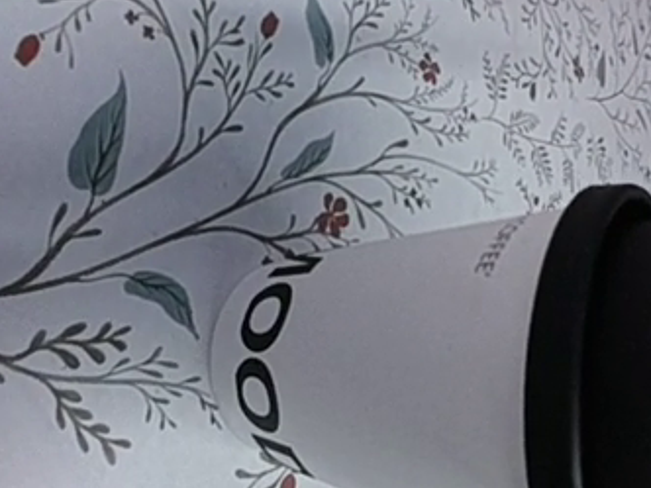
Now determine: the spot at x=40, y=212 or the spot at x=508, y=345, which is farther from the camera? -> the spot at x=40, y=212
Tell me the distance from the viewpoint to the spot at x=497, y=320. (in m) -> ~0.114 meters
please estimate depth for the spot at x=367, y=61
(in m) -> ~0.242 meters
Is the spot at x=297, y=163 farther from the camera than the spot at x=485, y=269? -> yes
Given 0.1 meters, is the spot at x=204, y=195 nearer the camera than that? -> no
